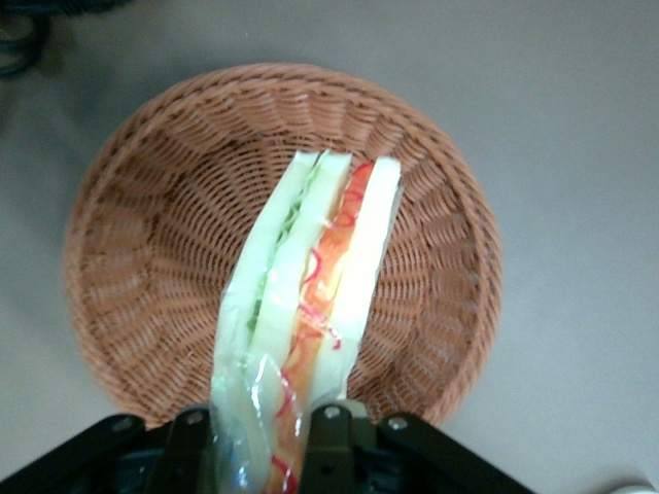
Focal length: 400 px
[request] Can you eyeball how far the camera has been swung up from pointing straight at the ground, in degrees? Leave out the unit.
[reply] 12
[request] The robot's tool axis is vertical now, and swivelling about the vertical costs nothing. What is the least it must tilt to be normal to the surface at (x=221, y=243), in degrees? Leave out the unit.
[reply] 5
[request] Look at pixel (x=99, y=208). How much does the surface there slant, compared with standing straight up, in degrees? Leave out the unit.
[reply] 31
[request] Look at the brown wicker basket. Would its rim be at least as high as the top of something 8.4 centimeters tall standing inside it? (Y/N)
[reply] N.
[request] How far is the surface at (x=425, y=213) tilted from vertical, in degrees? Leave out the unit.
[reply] 31
